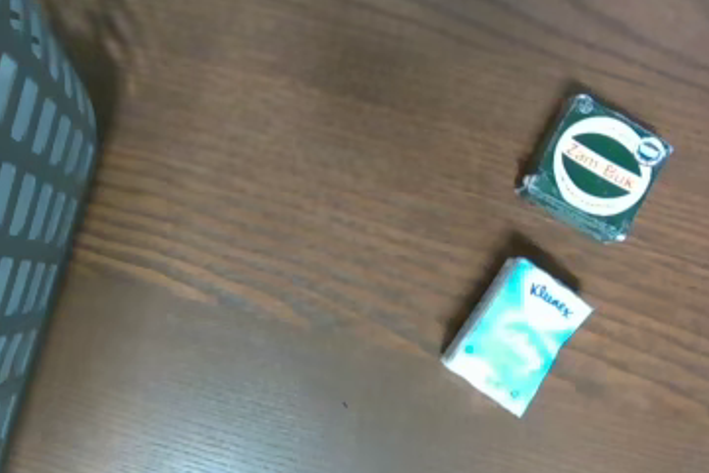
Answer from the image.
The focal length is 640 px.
direct distance the dark green round-labelled Zam-Buk tin @ (603, 156)–the mint wipes pack @ (531, 313): 100 millimetres
the mint wipes pack end-to-end length: 72 millimetres
the dark green round-labelled Zam-Buk tin width across: 63 millimetres
